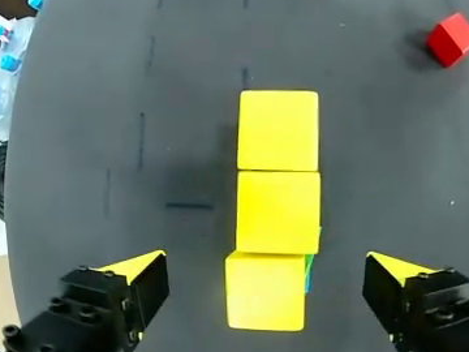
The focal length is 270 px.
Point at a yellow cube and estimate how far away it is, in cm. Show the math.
Position in the image: (279, 120)
Opposite edges: (239, 129), (319, 131)
Span in the image = sqrt((319 - 239)**2 + (131 - 129)**2) = 80 px
Physical span ~ 3.0 cm
Distance from the camera = focal length * physical span / span in the image = 270 * 3.0 / 80 = 10.1 cm
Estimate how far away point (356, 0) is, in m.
0.20
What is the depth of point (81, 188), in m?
0.20
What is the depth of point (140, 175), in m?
0.20
